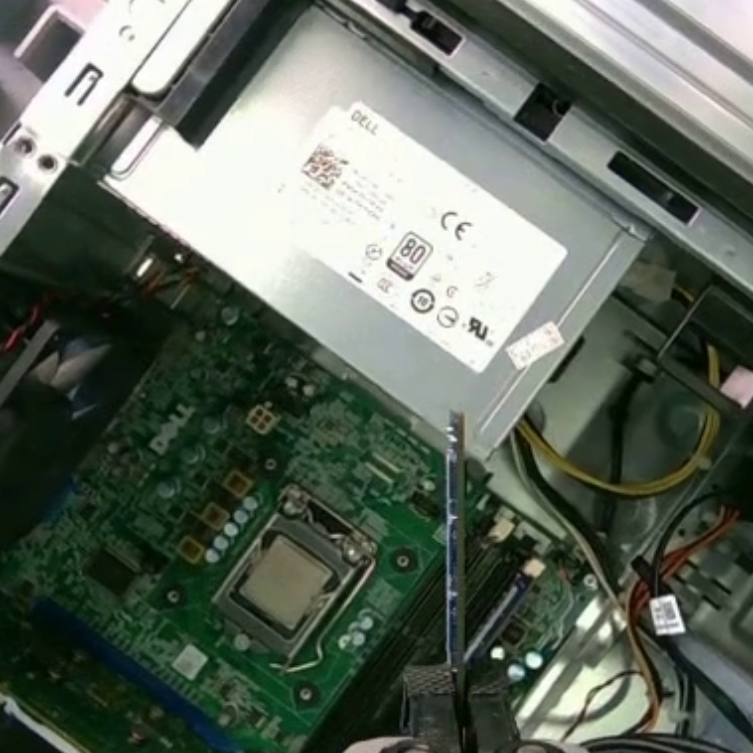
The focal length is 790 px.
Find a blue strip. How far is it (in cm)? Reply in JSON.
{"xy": [58, 616], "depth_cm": 35.1}
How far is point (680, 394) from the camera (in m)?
0.369
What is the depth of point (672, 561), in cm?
32.6
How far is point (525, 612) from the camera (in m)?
0.357
